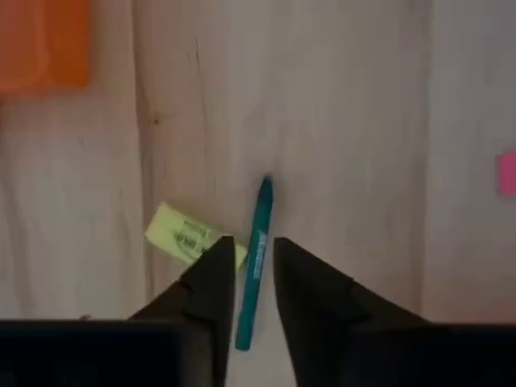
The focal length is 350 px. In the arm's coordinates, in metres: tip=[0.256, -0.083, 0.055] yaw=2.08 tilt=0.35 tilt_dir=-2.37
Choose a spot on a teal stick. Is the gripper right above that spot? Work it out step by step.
Teal stick: pixel (264, 198)
Going straight down, the gripper lands at: (260, 234)
Gap right in the picture ≈ 0.002 m
Gap up in the picture ≈ 0.018 m
Picture right, in the arm's axes = (cos(yaw), sin(yaw)) = (cos(2.08), sin(2.08)) = (-0.487, 0.873)
Picture up, in the arm's axes = (-sin(yaw), cos(yaw)) = (-0.873, -0.487)
Move = gap right × picture right + gap up × picture up = 0.002 × (-0.487, 0.873) + 0.018 × (-0.873, -0.487) = (-0.017, -0.007) m
Target = tip + move = (0.256, -0.083) + (-0.017, -0.007) = (0.239, -0.090) m
Distance to move = √((-0.017)² + (-0.007)²) = 0.018 m
Lined up (within 0.02 m)? 0.018 < 0.02, so yes
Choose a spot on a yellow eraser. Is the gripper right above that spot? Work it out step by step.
Yellow eraser: pixel (184, 237)
Going straight down, the gripper lands at: (260, 234)
Gap right in the picture ≈ -0.037 m
Gap up in the picture ≈ -0.001 m
Picture right, in the arm's axes = (cos(yaw), sin(yaw)) = (cos(2.08), sin(2.08)) = (-0.487, 0.873)
Picture up, in the arm's axes = (-sin(yaw), cos(yaw)) = (-0.873, -0.487)
Move = gap right × picture right + gap up × picture up = -0.037 × (-0.487, 0.873) + (-0.001) × (-0.873, -0.487) = (0.019, -0.032) m
Target = tip + move = (0.256, -0.083) + (0.019, -0.032) = (0.275, -0.115) m
Distance to move = √(0.019² + (-0.032)²) = 0.037 m
Lined up (within 0.02 m)? 0.037 ≥ 0.02, so no
